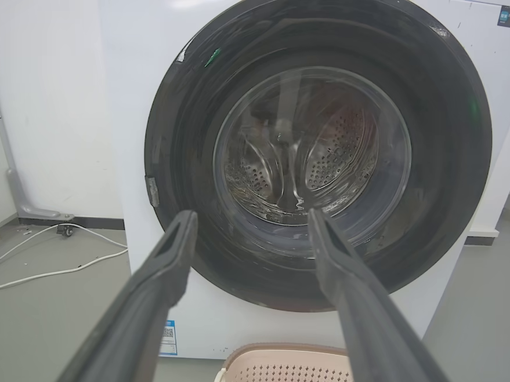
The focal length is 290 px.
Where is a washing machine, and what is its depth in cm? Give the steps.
Position in the image: (297, 105)
Edges: (119, 179), (486, 179)
Size in the image = 486 − 119 = 367 px
Real size ≈ 55.3 cm
Distance from the camera = focal length × real size ÷ size in the image = 290 × 55.3 ÷ 367 = 43.7 cm
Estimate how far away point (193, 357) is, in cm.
63.5
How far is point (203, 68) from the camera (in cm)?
37.1
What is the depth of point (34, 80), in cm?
93.9
